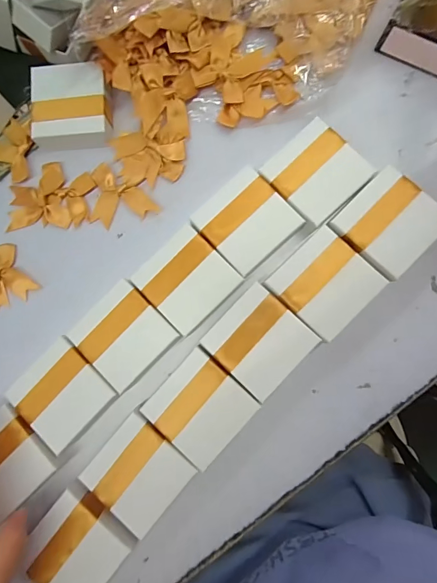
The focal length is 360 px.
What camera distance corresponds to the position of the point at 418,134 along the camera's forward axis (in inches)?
13.39

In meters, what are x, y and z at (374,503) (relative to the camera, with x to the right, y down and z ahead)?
(0.134, 0.183, 0.337)

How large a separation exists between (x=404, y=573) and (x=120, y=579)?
223 mm

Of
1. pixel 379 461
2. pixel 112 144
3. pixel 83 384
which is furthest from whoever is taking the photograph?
pixel 379 461

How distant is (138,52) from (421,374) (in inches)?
14.76

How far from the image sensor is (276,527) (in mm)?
326

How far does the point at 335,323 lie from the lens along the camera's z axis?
30.1 cm

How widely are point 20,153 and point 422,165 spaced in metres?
0.37

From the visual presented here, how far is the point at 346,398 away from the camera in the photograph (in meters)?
0.32

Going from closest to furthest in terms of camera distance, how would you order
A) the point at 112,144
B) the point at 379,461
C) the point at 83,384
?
the point at 83,384, the point at 112,144, the point at 379,461

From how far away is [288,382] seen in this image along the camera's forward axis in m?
0.32

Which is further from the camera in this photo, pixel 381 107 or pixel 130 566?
pixel 381 107

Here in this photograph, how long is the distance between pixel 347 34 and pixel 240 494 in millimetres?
404

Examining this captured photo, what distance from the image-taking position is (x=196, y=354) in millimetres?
300

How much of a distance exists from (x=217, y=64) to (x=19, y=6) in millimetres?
177

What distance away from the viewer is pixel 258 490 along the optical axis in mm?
312

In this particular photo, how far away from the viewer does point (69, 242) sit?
1.095 feet

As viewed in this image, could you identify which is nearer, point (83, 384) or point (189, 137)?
point (83, 384)

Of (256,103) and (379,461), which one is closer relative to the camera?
(256,103)

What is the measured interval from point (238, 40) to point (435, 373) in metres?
0.34

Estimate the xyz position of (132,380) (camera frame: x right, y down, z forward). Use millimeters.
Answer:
(-72, 73, 299)

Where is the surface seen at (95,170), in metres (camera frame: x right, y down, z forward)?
(-0.117, -0.115, 0.332)

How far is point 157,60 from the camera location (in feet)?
1.07
